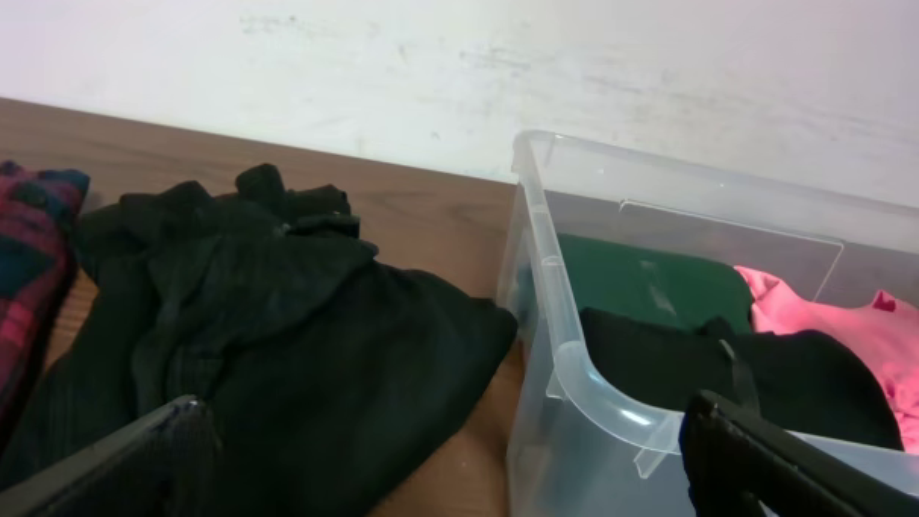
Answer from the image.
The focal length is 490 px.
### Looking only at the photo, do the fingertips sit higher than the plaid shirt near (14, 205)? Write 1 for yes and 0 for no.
0.

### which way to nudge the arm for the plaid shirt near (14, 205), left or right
Left.

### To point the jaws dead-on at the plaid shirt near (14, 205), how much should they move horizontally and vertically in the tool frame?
To center the plaid shirt near (14, 205) on the tool axis, the gripper moves 27.8 centimeters left and 4.6 centimeters down.

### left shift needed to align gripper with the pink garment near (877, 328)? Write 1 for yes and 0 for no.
0

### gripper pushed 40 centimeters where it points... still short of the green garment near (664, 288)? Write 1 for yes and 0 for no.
0

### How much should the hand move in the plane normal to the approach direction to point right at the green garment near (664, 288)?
The alignment correction needed for the green garment near (664, 288) in the tool frame is 15.7 centimeters right and 10.3 centimeters down.

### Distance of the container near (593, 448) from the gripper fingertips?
The fingertips are 10.7 centimeters from the container near (593, 448).

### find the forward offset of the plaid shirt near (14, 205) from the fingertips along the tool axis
I'd say 22.8 centimeters.

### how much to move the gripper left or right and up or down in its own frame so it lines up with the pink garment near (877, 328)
To line the gripper up with the pink garment near (877, 328) in its own frame, it should move 33.8 centimeters right and 14.9 centimeters down.

